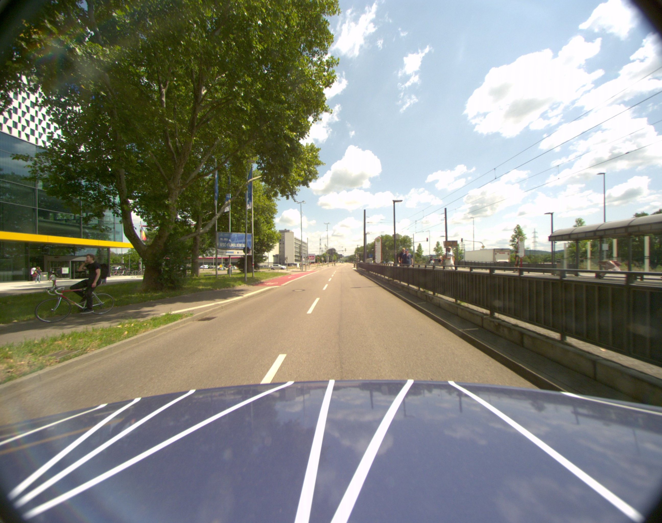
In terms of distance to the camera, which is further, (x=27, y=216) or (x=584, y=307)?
(x=27, y=216)

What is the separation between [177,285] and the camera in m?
12.1

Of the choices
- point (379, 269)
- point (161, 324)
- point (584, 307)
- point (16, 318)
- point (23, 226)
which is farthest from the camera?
point (23, 226)

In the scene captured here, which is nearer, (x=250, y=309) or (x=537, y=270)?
(x=250, y=309)

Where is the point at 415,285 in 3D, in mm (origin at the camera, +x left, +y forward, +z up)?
(-3245, 9035, -825)

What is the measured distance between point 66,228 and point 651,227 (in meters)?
65.1

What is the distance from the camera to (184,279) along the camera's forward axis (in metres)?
12.3

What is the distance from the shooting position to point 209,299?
10.5 metres

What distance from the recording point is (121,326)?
5.87m

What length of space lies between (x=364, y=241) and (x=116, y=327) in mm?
29721

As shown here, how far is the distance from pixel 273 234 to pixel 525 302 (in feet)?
123

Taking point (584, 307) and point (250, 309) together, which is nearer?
point (584, 307)

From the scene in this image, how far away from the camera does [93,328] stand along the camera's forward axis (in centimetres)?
627

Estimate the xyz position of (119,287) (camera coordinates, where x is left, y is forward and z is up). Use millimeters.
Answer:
(14676, 16007, -1602)

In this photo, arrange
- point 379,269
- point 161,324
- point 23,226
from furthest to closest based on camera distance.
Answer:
point 23,226 > point 379,269 > point 161,324

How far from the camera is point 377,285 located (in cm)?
1432

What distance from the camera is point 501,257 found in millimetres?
38581

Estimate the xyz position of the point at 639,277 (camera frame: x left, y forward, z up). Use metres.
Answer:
(-15.79, 11.96, -0.70)

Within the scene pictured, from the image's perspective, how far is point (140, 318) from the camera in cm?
716

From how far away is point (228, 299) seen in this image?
34.4 ft

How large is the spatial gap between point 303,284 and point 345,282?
3.31 meters

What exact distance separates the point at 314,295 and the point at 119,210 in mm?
10171

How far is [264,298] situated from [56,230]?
166ft
